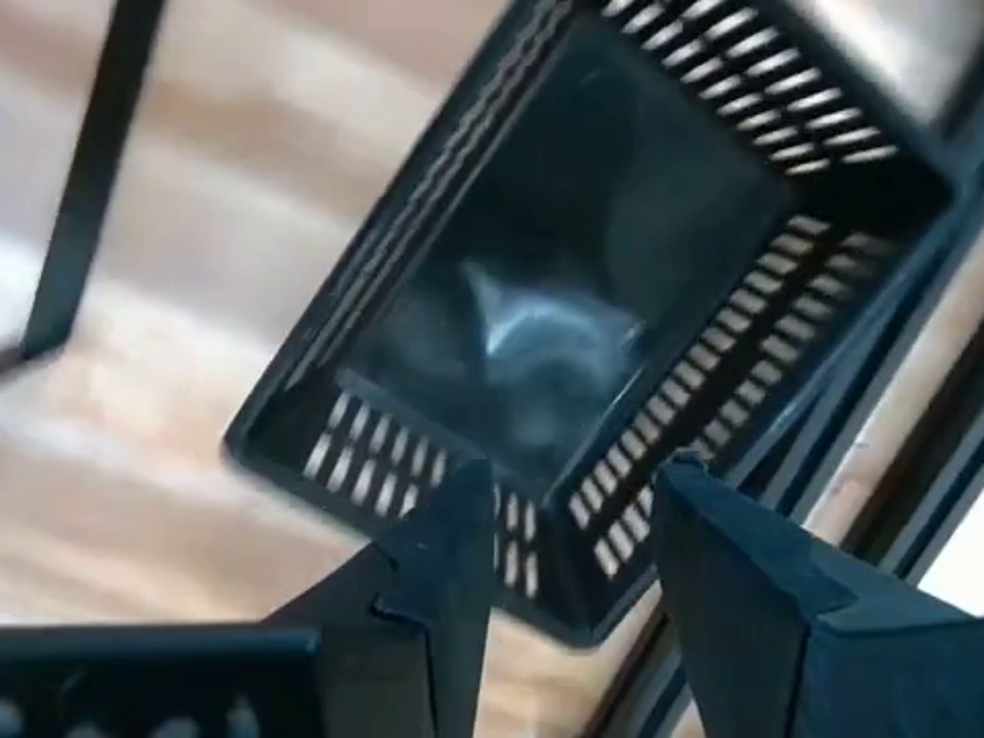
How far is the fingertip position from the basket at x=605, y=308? I'd put it at 0.110 m.
